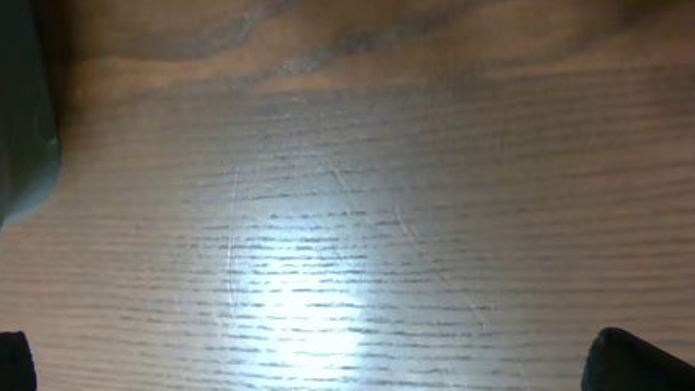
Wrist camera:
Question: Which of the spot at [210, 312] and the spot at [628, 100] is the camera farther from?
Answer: the spot at [210, 312]

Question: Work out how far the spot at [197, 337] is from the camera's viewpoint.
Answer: 209 mm

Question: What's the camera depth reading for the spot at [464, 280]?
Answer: 178 mm

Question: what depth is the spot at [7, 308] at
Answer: 228 mm

